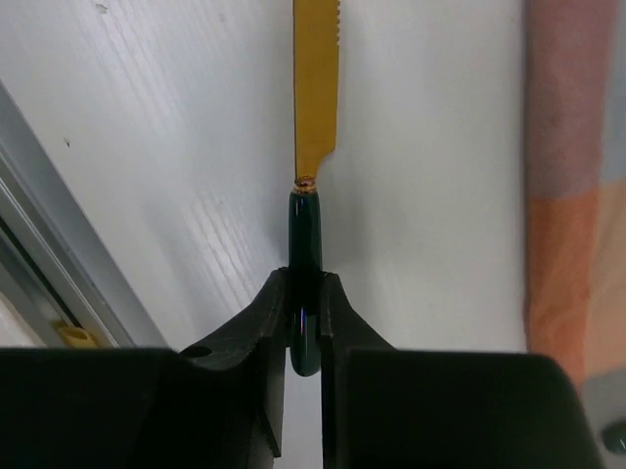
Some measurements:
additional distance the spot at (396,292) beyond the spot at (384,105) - 3.5 cm
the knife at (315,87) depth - 11.7 cm
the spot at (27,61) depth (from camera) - 12.1 cm
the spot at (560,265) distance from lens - 15.6 cm
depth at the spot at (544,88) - 12.7 cm
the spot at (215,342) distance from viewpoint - 8.0 cm
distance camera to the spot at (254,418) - 7.0 cm
